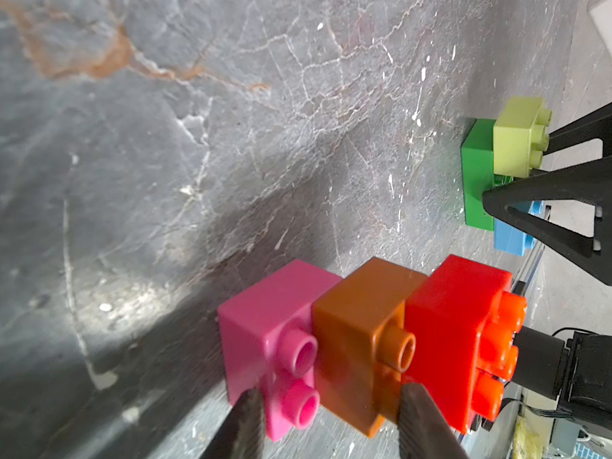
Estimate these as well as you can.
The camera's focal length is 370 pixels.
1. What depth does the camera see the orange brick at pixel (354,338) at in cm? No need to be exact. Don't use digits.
Nine centimetres.
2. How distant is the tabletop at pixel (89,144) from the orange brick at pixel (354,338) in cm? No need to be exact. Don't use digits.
Seven centimetres.
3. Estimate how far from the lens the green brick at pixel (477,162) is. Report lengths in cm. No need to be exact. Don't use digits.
Twenty-two centimetres.
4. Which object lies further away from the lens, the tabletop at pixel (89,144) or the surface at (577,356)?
The surface at (577,356).
